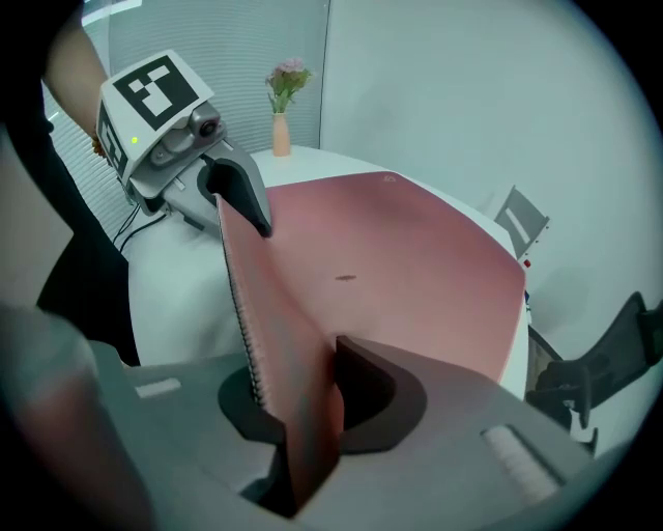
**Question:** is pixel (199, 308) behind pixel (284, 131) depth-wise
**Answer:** Nope.

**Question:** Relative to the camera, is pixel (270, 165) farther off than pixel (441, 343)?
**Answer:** Yep.

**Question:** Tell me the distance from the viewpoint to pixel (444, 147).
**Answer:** About 66.2 cm.

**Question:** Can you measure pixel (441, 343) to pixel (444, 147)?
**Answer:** About 107.4 cm.

